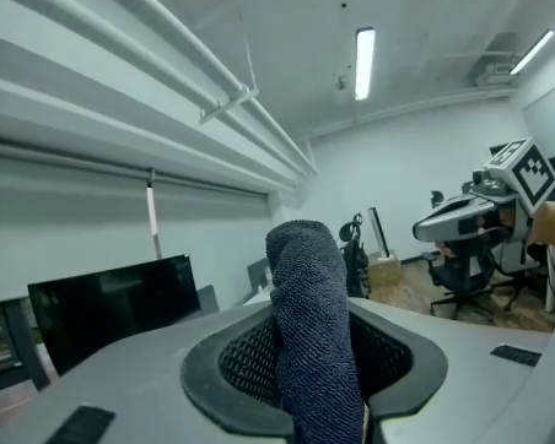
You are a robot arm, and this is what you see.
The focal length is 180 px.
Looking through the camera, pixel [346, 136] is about 10.5 feet away.
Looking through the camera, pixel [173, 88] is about 2.6 feet away.
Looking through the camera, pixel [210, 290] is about 3.6 feet away.
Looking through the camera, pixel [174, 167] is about 4.0 feet away.
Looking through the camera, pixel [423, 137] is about 8.6 feet away.
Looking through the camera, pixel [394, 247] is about 9.7 feet away.
